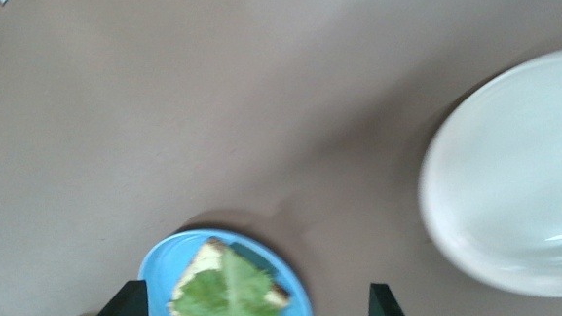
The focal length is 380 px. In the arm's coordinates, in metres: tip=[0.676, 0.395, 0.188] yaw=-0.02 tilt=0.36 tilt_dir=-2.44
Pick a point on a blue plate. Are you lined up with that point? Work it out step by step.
Blue plate: pixel (166, 261)
Where the gripper would land: (330, 149)
Error right in the image ≈ -0.179 m
Error up in the image ≈ -0.145 m
Image right, in the arm's axes = (cos(yaw), sin(yaw)) = (cos(-0.02), sin(-0.02)) = (1.000, -0.020)
Image up, in the arm's axes = (-sin(yaw), cos(yaw)) = (0.020, 1.000)
Move = error right · image right + error up · image up = -0.179 · (1.000, -0.020) + (-0.145) · (0.020, 1.000) = (-0.182, -0.141) m
Target = tip + move = (0.676, 0.395) + (-0.182, -0.141) = (0.494, 0.254) m
Distance to move = √((-0.182)² + (-0.141)²) = 0.230 m
Lined up (within 0.02 m)? 0.230 ≥ 0.02, so no
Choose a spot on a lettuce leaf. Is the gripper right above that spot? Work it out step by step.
Lettuce leaf: pixel (222, 307)
Where the gripper would land: (330, 149)
Error right in the image ≈ -0.104 m
Error up in the image ≈ -0.177 m
Image right, in the arm's axes = (cos(yaw), sin(yaw)) = (cos(-0.02), sin(-0.02)) = (1.000, -0.020)
Image up, in the arm's axes = (-sin(yaw), cos(yaw)) = (0.020, 1.000)
Move = error right · image right + error up · image up = -0.104 · (1.000, -0.020) + (-0.177) · (0.020, 1.000) = (-0.108, -0.175) m
Target = tip + move = (0.676, 0.395) + (-0.108, -0.175) = (0.568, 0.220) m
Distance to move = √((-0.108)² + (-0.175)²) = 0.206 m
Lined up (within 0.02 m)? 0.206 ≥ 0.02, so no
